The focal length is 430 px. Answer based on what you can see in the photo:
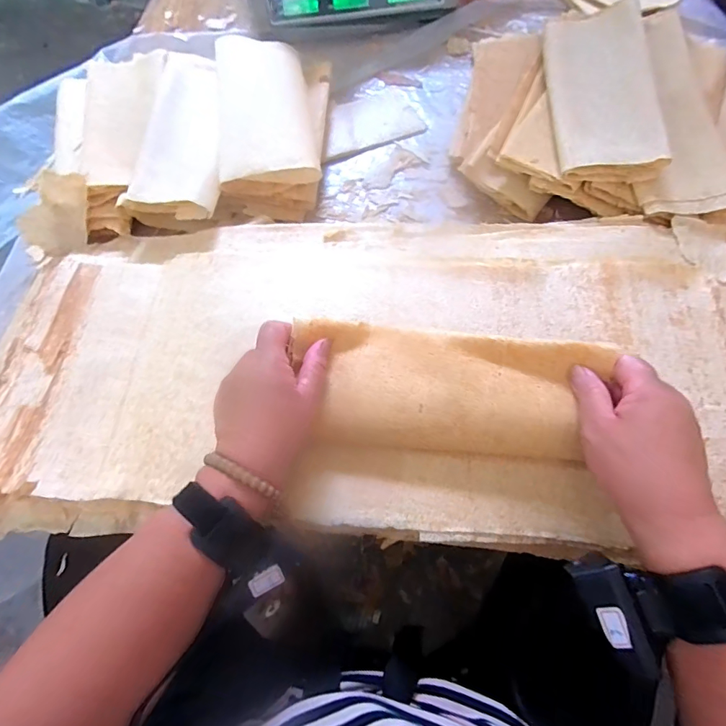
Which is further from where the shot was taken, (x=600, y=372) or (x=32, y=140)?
(x=32, y=140)

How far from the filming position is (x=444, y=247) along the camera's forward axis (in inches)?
18.31

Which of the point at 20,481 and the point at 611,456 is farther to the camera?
the point at 20,481

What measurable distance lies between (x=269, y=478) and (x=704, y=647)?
0.292m

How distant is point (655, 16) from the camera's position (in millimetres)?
525

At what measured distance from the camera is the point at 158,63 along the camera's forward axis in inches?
23.73

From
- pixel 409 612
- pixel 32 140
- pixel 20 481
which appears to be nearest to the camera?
pixel 20 481

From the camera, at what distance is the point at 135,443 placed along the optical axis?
15.95 inches

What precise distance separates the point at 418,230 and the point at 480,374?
204mm

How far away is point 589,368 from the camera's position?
1.124ft

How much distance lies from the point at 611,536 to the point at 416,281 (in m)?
0.285

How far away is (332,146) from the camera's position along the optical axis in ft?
1.975

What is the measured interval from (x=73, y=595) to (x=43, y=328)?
1.028ft

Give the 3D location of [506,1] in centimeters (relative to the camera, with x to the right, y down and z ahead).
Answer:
(22.6, -56.9, 67.8)

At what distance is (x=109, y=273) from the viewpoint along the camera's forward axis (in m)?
0.503

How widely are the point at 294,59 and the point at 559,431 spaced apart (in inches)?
23.23

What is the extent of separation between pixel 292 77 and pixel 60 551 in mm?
617

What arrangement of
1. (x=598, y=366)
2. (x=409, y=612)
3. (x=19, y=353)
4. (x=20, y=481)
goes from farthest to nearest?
(x=409, y=612) → (x=19, y=353) → (x=20, y=481) → (x=598, y=366)

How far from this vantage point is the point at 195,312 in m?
0.452

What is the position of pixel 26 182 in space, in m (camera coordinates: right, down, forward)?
(-0.485, -0.260, 0.621)

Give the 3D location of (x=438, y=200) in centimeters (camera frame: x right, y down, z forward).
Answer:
(9.6, -20.8, 55.2)

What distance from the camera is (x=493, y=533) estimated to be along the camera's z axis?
1.143 ft

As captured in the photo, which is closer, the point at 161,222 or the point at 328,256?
the point at 328,256
